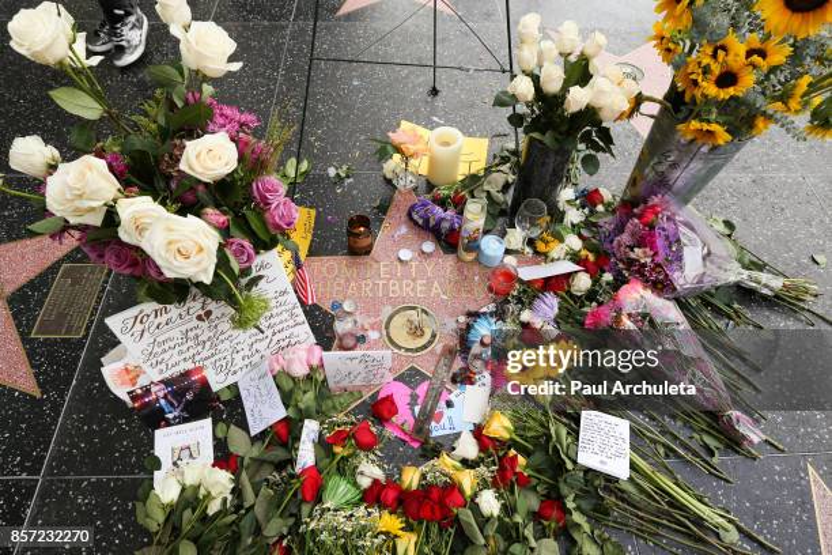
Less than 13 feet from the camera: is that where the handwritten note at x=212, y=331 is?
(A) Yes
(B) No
A
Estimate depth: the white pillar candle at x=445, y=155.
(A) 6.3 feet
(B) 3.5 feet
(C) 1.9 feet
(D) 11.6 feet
A
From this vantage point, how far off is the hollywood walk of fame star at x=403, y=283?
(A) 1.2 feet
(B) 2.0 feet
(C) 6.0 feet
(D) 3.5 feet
C
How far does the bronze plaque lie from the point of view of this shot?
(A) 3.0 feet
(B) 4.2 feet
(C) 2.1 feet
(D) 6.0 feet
D
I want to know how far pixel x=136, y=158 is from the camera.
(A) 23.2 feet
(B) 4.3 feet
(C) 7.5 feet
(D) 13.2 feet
B
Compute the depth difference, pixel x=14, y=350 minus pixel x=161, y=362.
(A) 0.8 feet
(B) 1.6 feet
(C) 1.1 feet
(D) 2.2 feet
A
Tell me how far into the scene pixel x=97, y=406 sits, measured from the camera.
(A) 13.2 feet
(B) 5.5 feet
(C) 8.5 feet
B
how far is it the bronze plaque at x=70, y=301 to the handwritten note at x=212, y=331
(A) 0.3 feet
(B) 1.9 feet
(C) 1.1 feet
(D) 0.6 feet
B
